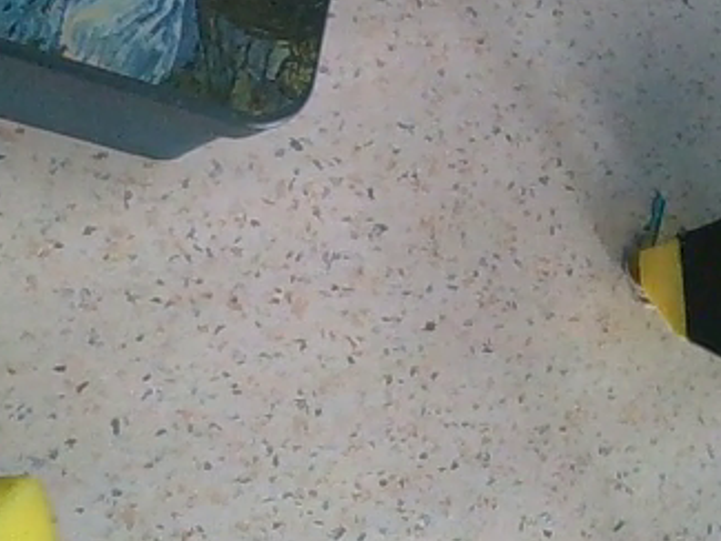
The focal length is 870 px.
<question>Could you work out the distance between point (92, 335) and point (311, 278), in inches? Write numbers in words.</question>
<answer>Three inches.</answer>
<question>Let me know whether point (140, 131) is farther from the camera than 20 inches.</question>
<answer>No.</answer>
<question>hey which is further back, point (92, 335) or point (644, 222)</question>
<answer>Point (644, 222).</answer>
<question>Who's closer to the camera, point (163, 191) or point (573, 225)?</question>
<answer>Point (163, 191).</answer>
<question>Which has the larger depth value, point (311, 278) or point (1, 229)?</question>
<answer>Point (311, 278).</answer>
